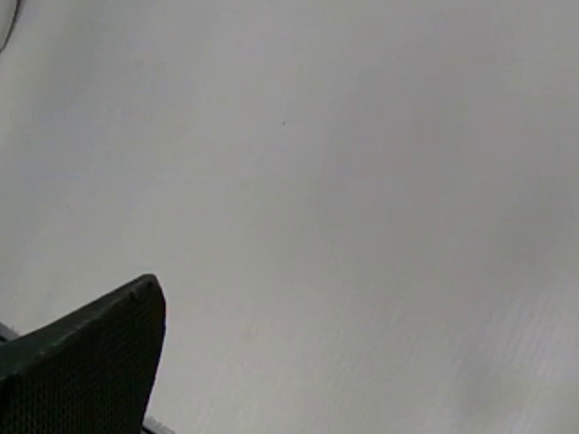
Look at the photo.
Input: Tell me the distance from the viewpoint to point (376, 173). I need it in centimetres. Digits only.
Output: 45.6
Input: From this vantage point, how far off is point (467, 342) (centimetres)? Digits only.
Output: 40.9
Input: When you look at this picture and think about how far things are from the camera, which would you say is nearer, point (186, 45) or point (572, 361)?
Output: point (572, 361)
